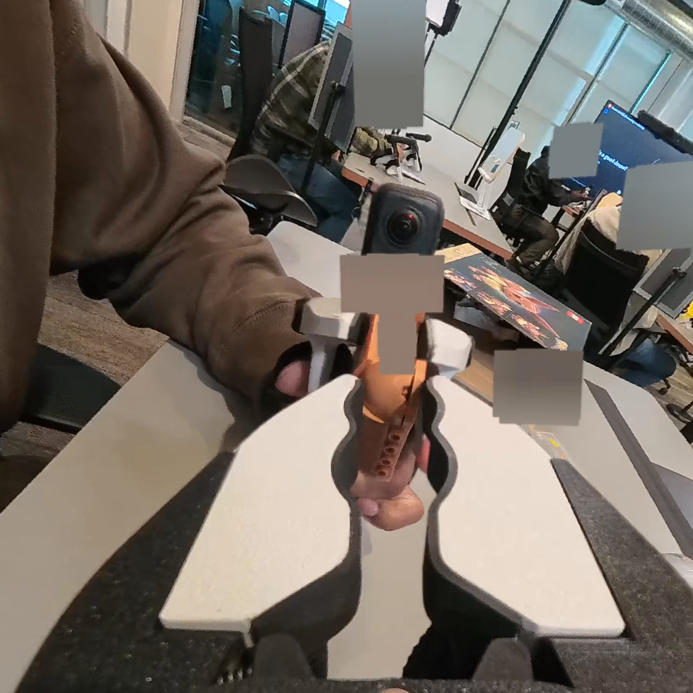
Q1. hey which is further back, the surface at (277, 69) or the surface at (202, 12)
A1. the surface at (202, 12)

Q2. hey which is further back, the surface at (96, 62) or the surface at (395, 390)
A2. the surface at (96, 62)

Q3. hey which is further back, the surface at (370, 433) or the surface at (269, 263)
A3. the surface at (269, 263)

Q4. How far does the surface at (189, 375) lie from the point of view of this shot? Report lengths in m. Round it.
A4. approx. 0.37 meters

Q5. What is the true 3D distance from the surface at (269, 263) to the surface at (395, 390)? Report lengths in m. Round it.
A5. approx. 0.28 meters

